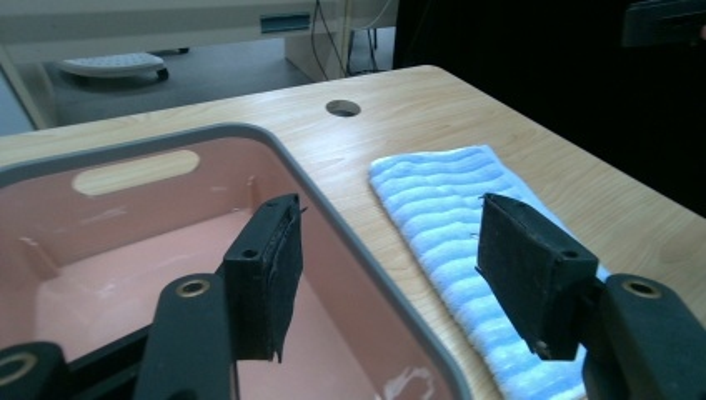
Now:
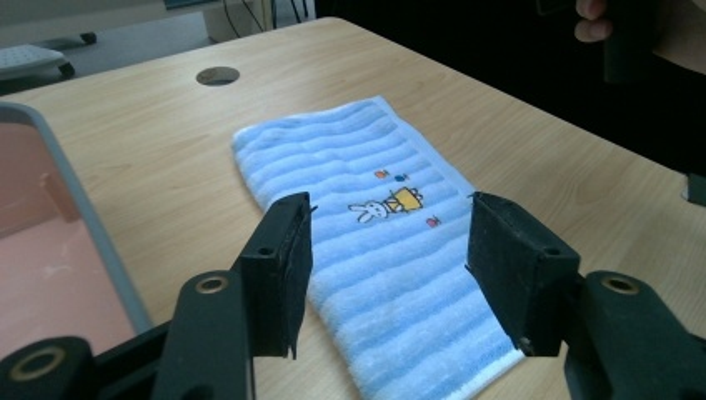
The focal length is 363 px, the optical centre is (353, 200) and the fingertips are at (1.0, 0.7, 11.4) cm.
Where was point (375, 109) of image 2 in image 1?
[484, 156]
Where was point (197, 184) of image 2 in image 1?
[340, 198]
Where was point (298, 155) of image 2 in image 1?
[426, 187]
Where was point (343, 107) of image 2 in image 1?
[457, 151]
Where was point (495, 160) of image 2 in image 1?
[586, 212]
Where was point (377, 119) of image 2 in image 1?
[485, 164]
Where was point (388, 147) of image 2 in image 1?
[496, 190]
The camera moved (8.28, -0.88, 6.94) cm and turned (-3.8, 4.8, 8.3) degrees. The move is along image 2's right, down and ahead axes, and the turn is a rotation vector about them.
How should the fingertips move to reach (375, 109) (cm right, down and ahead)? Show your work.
In image 1: (484, 156)
Lens distortion: small
With the camera's turn undone = (484, 156) rotated by (3.8, -4.8, -8.3) degrees = (443, 117)
Disparity in x = 443 − 375 = 68 px
Pixels from centre = 443 − 353 = 90 px
Depth = (focal length × move right − pixels from centre × move ahead) / disparity = (363 × 8.28 − 90 × 6.94) / 68 = (3005.64 − 624.6) / 68 = 2381.04 / 68 = 35.0 cm
Right of the camera = (x − centre x) × depth / focal length = (375 − 353) × 35.0 / 363 = 2.1 cm
Down from the camera = (y − centre y) × depth / focal length = (109 − 200) × 35.0 / 363 = -8.8 cm
Offset = (right, down, depth) − fingertips = (2.1, -8.8, 35.0) − (1.0, 0.7, 11.4) = (1.1, -9.5, 23.6) cm
Is that point where the fingertips would close? no
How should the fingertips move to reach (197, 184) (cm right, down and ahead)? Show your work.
In image 1: (340, 198)
Lens distortion: small
With the camera's turn undone = (340, 198) rotated by (3.8, -4.8, -8.3) degrees = (308, 178)
Disparity in x = 308 − 197 = 111 px
Pixels from centre = 308 − 353 = -45 px
Depth = (focal length × move right − pixels from centre × move ahead) / disparity = (363 × 8.28 − (-45) × 6.94) / 111 = (3005.64 − (-312.3)) / 111 = 3317.94 / 111 = 29.9 cm
Right of the camera = (x − centre x) × depth / focal length = (197 − 353) × 29.9 / 363 = -12.8 cm
Down from the camera = (y − centre y) × depth / focal length = (184 − 200) × 29.9 / 363 = -1.3 cm
Offset = (right, down, depth) − fingertips = (-12.8, -1.3, 29.9) − (1.0, 0.7, 11.4) = (-13.8, -2.0, 18.5) cm
Is that point where the fingertips would close? no
